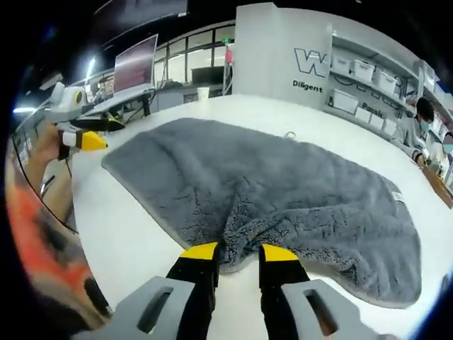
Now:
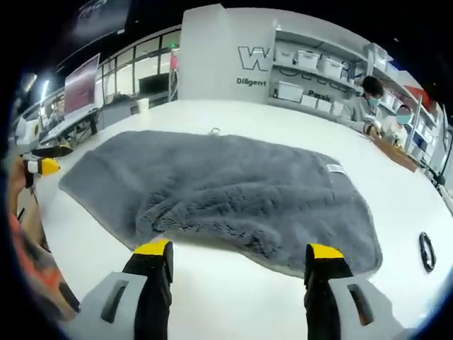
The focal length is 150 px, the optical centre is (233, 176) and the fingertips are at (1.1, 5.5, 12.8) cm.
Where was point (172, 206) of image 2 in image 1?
[276, 224]
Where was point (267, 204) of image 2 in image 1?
[361, 231]
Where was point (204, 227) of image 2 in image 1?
[313, 253]
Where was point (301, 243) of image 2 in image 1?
[380, 273]
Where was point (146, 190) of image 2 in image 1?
[228, 194]
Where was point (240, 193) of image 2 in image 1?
[343, 217]
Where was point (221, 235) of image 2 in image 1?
[327, 262]
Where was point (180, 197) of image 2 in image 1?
[282, 213]
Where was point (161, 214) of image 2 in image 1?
[261, 232]
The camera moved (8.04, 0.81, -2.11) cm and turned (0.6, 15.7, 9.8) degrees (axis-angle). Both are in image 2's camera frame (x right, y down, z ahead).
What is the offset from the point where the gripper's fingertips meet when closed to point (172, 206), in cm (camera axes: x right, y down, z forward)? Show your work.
Match in image 1: (276, 224)
Lens distortion: too large to triangulate
Depth by eye ≈ 16.3 cm
Right of the camera ≈ -7.1 cm
Down from the camera ≈ 3.5 cm
From the fingertips = (right, down, depth) − fingertips = (-7.1, 3.5, 16.3) − (1.1, 5.5, 12.8) = (-8.2, -2.0, 3.5) cm
Between the fingers? no
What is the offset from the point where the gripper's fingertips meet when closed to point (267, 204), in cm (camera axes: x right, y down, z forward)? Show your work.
Match in image 1: (361, 231)
Lens distortion: too large to triangulate
Depth by eye ≈ 18.0 cm
Right of the camera ≈ 4.3 cm
Down from the camera ≈ 3.5 cm
From the fingertips = (right, down, depth) − fingertips = (4.3, 3.5, 18.0) − (1.1, 5.5, 12.8) = (3.2, -2.0, 5.2) cm
Between the fingers? no
